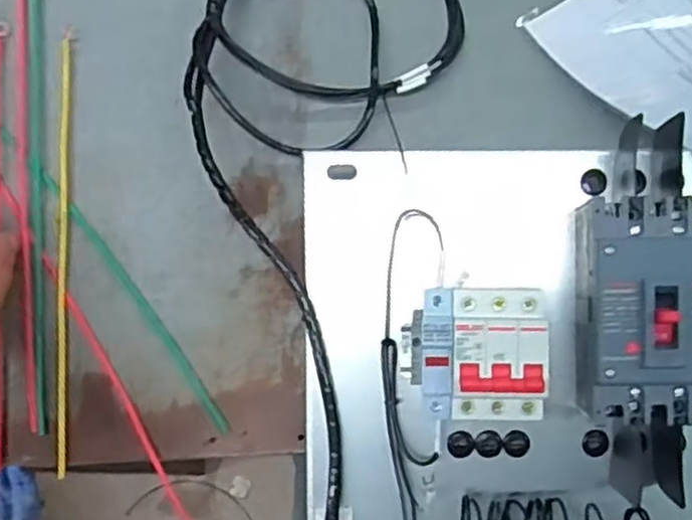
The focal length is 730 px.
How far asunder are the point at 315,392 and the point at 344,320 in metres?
0.050

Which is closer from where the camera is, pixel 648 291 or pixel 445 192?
pixel 648 291

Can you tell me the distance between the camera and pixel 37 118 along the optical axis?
59.0 cm

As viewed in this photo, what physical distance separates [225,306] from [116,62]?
0.708 ft

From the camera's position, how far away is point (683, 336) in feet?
1.266

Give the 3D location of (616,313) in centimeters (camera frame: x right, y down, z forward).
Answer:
(15.2, 3.0, 39.3)

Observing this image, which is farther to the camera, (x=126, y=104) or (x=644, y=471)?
(x=126, y=104)

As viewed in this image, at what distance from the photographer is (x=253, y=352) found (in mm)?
514

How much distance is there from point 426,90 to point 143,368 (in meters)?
0.282

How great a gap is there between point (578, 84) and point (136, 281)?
0.348m

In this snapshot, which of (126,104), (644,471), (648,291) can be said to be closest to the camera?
(648,291)

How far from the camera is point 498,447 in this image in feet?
1.511

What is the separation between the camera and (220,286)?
1.745 ft

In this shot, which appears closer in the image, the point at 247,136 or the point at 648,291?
the point at 648,291

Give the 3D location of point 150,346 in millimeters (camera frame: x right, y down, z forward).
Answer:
(-131, 60, 524)

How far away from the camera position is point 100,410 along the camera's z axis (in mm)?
515

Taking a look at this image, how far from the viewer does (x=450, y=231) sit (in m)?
0.459

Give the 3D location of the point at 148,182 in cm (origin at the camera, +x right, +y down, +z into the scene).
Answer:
(-14.2, -5.6, 56.7)

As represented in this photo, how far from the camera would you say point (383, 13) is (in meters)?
0.572

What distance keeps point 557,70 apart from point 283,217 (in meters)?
0.230

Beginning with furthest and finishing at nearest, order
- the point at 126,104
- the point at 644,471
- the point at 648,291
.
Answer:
the point at 126,104 > the point at 644,471 > the point at 648,291

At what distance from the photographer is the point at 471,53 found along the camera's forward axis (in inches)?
21.85

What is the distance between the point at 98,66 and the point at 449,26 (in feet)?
0.884
